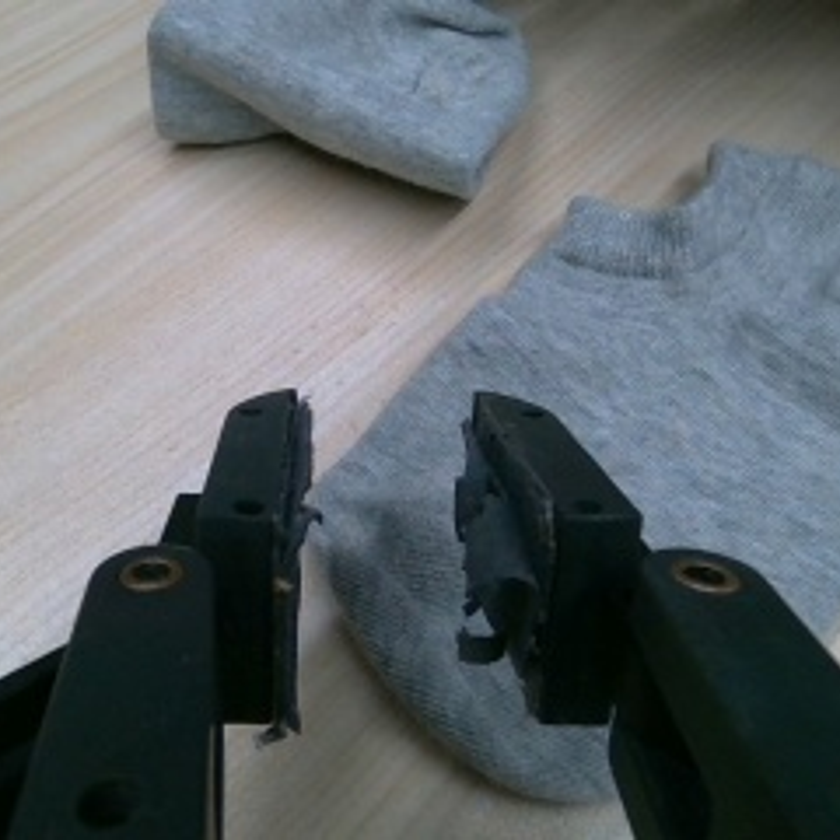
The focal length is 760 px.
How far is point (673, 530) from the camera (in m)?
0.132
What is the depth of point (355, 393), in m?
0.149
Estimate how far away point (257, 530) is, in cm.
7.2
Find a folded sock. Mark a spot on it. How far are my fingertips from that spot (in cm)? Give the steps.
Where the fingertips would meet: at (387, 470), depth: about 11.4 cm
Folded sock: at (341, 82), depth: about 15.6 cm
Ahead = object depth - fingertip depth = 15.6 - 11.4 = 4.2 cm
Right of the fingertips: about -0.6 cm
Down from the fingertips: about -7.7 cm
Straight-line distance = sqrt(ahead^2 + right^2 + down^2) = sqrt(4.2^2 + (-0.6)^2 + (-7.7)^2) = 8.8 cm
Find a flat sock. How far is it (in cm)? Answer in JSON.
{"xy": [701, 404], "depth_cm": 14.5}
